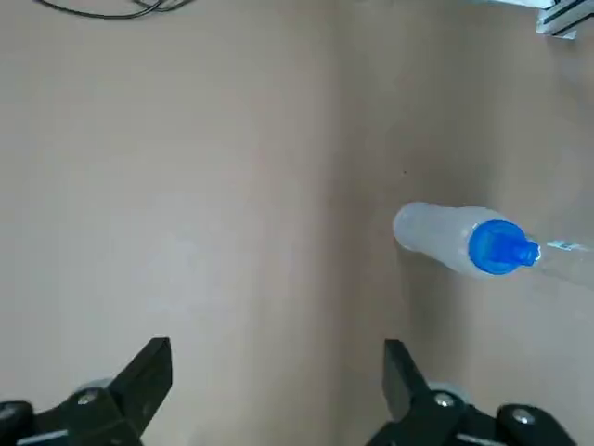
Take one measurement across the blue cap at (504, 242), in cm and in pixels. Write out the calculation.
Physical size ~ 5.9 cm
Edges: (504, 220), (504, 273)
Size in pixels = 273 - 220 = 53 px
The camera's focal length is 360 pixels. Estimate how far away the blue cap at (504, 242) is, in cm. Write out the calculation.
Distance from the camera = focal length * physical size / size in pixels = 360 * 5.9 / 53 = 40.1 cm
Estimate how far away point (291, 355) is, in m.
0.65
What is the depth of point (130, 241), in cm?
60.7
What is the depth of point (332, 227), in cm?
63.4
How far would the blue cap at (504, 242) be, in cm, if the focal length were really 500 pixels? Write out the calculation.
Distance from the camera = focal length * physical size / size in pixels = 500 * 5.9 / 53 = 55.7 cm
